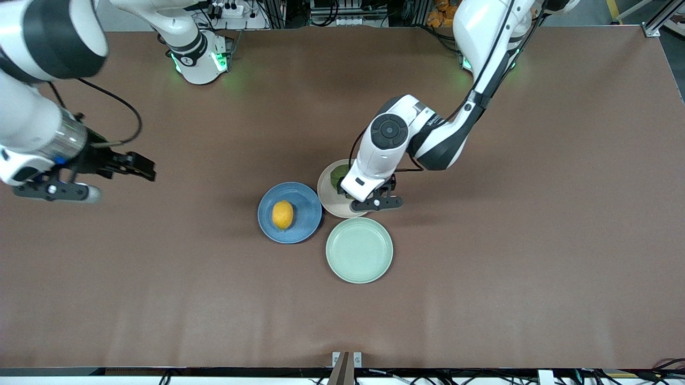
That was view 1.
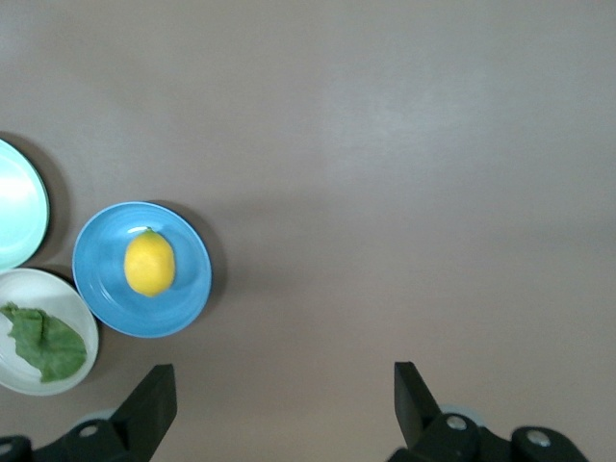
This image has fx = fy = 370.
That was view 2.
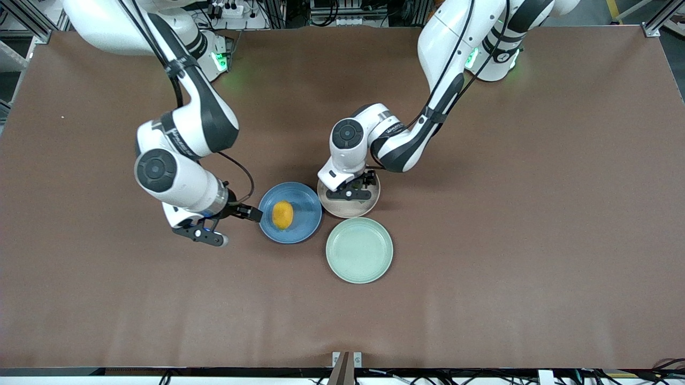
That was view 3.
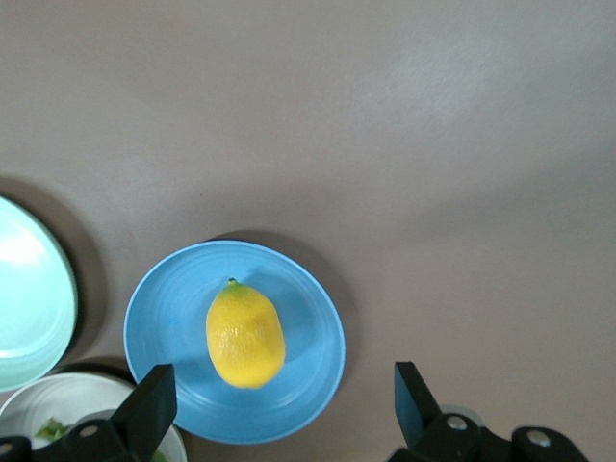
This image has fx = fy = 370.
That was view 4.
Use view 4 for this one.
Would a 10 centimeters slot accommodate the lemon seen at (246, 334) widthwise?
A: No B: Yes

B

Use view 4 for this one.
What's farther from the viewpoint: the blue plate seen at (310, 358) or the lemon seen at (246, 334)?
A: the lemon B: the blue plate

B

